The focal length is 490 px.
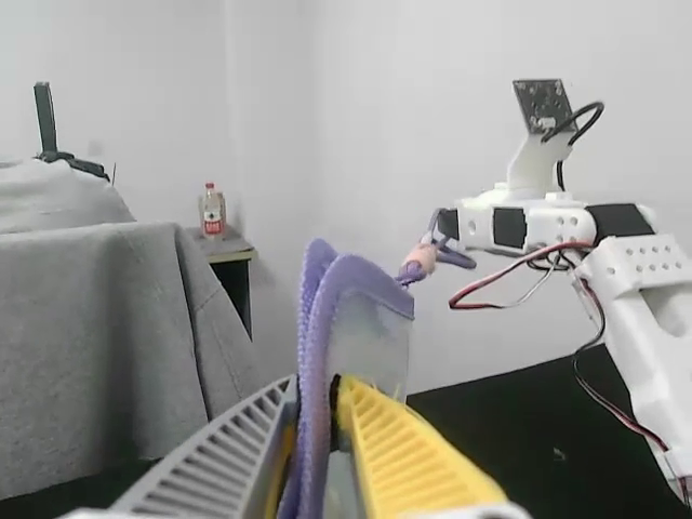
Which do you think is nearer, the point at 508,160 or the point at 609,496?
the point at 609,496

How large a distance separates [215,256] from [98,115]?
65.5 cm

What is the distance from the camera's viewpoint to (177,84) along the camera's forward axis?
71.23 inches

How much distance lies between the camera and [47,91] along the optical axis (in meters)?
1.644

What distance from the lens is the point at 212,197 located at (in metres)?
1.837

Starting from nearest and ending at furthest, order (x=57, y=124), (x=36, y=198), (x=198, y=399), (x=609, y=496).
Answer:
(x=609, y=496) < (x=198, y=399) < (x=36, y=198) < (x=57, y=124)

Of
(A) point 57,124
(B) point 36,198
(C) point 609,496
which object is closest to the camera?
(C) point 609,496

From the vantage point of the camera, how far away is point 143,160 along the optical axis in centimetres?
180.2

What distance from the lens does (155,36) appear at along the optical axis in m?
1.778

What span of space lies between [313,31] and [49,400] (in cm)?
155.8

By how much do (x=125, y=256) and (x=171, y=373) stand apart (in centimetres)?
17.1

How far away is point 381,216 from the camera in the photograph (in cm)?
164.3

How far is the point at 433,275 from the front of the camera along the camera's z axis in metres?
1.356

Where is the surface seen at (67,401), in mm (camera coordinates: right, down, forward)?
(-314, 172, 582)

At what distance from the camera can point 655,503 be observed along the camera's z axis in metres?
0.503

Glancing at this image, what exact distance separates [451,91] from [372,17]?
0.565 m

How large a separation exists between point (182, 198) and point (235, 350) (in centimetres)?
125.9

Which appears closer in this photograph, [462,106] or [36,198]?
[36,198]

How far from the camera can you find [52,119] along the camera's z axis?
1658 mm

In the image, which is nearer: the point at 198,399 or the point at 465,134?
the point at 198,399

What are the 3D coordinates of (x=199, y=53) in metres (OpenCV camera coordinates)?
(-0.493, -0.743, 1.811)

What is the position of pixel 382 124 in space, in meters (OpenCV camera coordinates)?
(0.158, -0.426, 1.599)

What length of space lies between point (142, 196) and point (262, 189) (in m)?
0.436
